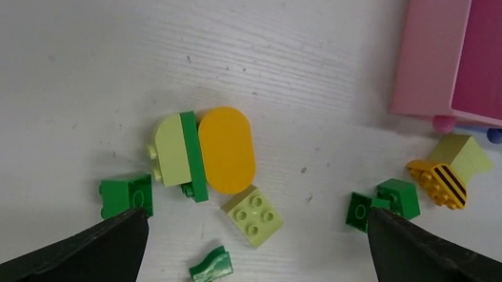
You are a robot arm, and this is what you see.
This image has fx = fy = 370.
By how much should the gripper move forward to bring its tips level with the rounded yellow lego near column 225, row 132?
10.8 cm or so.
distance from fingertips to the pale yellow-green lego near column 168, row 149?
The fingertips are 12.3 cm from the pale yellow-green lego near column 168, row 149.
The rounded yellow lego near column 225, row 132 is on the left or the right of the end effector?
The rounded yellow lego near column 225, row 132? left.
